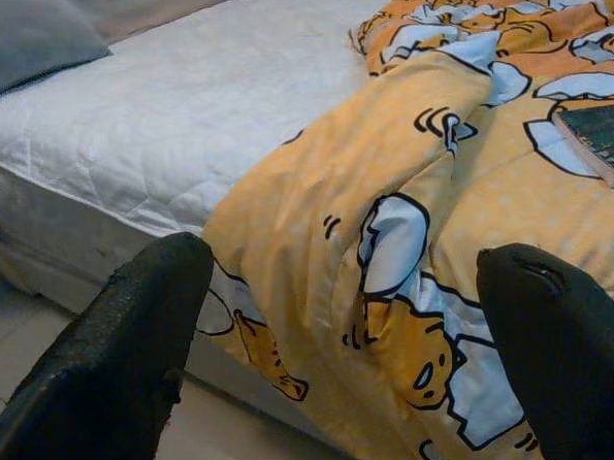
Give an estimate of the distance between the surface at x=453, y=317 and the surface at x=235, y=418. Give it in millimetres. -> 651 mm
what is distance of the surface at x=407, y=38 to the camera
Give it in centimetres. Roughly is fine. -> 61 cm
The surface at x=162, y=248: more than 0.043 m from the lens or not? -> Yes
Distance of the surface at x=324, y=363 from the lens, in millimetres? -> 521 mm
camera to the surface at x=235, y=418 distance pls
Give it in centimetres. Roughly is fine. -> 90 cm
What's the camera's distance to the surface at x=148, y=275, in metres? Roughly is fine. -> 0.08 m
